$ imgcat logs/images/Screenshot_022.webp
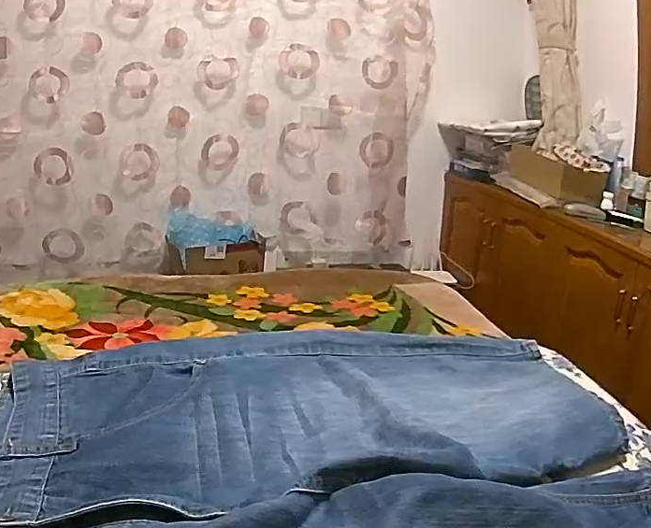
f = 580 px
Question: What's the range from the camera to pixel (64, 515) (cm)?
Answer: ~27 centimeters

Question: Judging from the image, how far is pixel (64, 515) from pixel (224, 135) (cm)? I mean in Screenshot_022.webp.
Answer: ~192 centimeters

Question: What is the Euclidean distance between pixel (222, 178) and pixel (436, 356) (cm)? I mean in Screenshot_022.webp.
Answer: ~168 centimeters

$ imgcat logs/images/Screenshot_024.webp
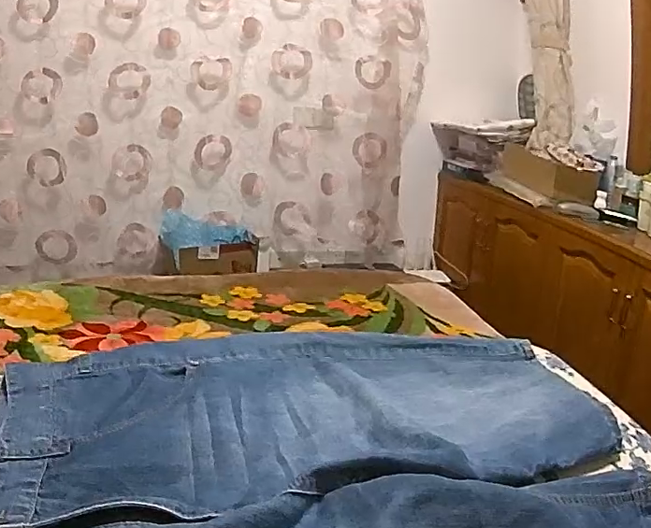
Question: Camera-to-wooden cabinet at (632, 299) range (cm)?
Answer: ~145 centimeters

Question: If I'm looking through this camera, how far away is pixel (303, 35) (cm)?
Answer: ~207 centimeters

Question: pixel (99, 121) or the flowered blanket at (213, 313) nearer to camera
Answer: the flowered blanket at (213, 313)

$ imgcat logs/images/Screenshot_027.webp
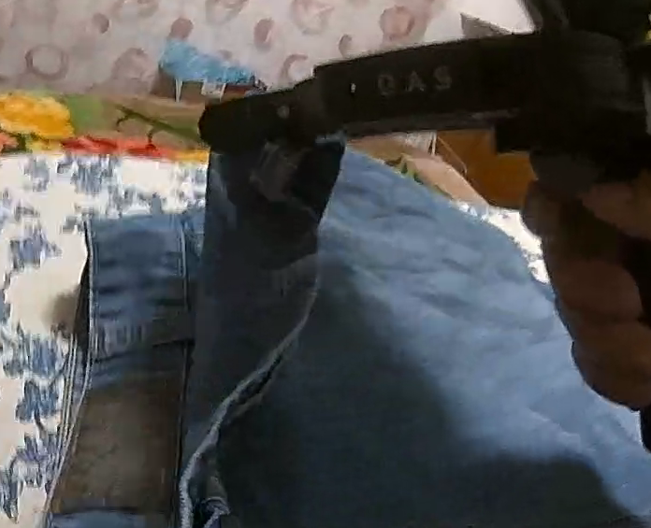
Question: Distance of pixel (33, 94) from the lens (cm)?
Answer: ~121 centimeters

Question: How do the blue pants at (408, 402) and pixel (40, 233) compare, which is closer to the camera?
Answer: the blue pants at (408, 402)

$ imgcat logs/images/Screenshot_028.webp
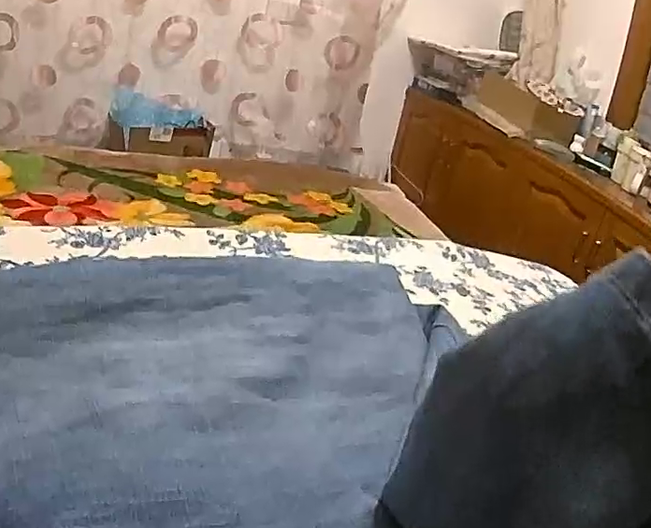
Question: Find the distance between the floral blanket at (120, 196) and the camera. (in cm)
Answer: ~117 centimeters

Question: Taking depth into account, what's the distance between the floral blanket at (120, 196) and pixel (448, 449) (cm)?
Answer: ~111 centimeters

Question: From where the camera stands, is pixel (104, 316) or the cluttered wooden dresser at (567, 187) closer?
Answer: pixel (104, 316)

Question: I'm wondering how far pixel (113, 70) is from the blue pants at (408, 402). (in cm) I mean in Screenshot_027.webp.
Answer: ~194 centimeters

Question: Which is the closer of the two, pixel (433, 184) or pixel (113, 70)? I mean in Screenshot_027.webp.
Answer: pixel (433, 184)

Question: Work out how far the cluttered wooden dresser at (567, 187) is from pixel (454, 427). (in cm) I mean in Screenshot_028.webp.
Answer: ~159 centimeters

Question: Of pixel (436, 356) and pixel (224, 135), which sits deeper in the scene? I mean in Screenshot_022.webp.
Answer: pixel (224, 135)

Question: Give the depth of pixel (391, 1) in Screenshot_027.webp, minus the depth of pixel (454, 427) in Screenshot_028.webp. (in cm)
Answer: 184 centimeters

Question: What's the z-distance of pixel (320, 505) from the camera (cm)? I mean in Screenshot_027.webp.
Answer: ~16 centimeters

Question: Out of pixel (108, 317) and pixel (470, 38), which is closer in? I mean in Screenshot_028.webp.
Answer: pixel (108, 317)

